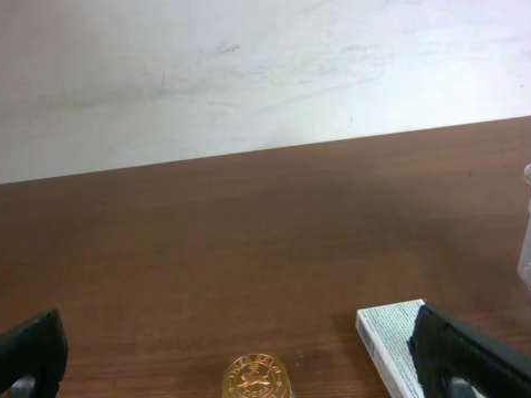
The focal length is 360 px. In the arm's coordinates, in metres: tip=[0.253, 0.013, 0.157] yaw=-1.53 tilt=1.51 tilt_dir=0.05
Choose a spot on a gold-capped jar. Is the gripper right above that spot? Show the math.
Gold-capped jar: at (257, 374)
Spot straight below the gripper: below the picture
Error right in the picture ≈ -0.008 m
Error up in the picture ≈ 0.063 m
Picture right, in the arm's axes = (cos(yaw), sin(yaw)) = (cos(-1.53), sin(-1.53)) = (0.041, -0.999)
Picture up, in the arm's axes = (-sin(yaw), cos(yaw)) = (0.999, 0.041)
Move = error right × picture right + error up × picture up = -0.008 × (0.041, -0.999) + 0.063 × (0.999, 0.041) = (0.063, 0.011) m
Goal = tip + move = (0.253, 0.013) + (0.063, 0.011) = (0.316, 0.024) m
Distance to move = √(0.063² + 0.011²) = 0.064 m
Lined up (within 0.02 m)? 0.064 ≥ 0.02, so no
